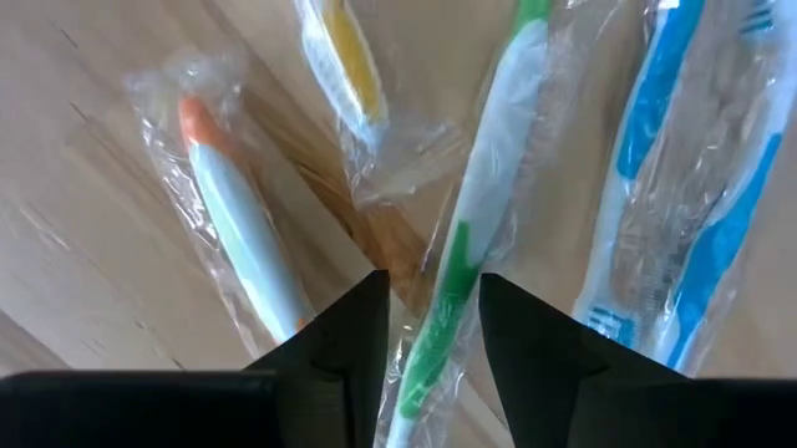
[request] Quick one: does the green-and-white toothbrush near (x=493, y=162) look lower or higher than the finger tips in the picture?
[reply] higher
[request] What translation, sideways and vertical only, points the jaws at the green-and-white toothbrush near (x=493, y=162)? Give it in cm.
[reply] right 1.4 and up 3.5
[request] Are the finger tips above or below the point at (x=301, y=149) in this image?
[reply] below
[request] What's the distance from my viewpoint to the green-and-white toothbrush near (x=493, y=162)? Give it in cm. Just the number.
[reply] 10.7
